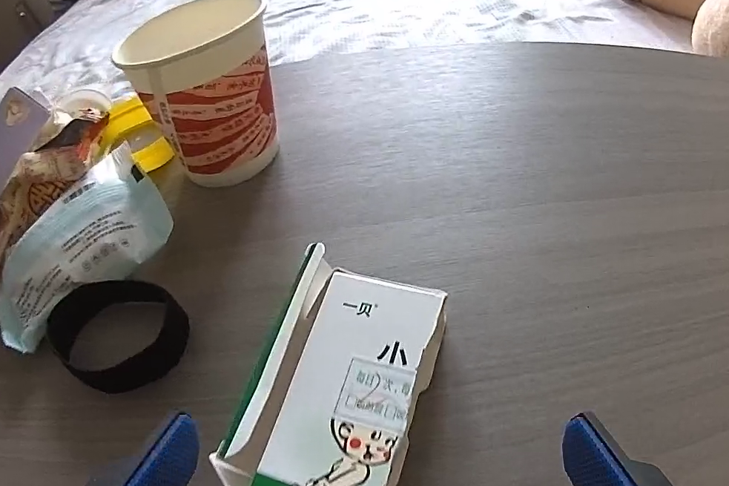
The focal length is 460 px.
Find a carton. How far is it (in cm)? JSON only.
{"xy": [313, 451], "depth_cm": 11.4}
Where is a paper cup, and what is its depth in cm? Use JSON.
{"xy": [197, 66], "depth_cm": 15.1}
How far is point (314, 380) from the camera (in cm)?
12.5
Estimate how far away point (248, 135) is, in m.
0.195
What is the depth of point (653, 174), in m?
0.198
